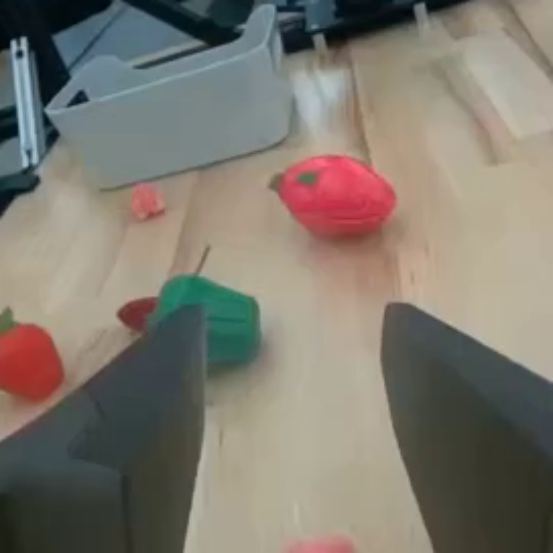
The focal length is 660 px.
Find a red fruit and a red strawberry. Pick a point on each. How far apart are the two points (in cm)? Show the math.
Red fruit: pixel (338, 198), depth ≈ 36.9 cm
Red strawberry: pixel (23, 366), depth ≈ 35.3 cm
Offset in the image plane ≈ 19.4 cm
Depth offset = 36.9 − 35.3 = 1.6 cm
Total distance = √(offset in the image plane² + depth offset²) = √(19.4² + 1.6²) = 19.5 cm
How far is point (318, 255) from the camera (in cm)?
38.9
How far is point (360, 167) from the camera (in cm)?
37.9
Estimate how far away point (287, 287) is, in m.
0.372
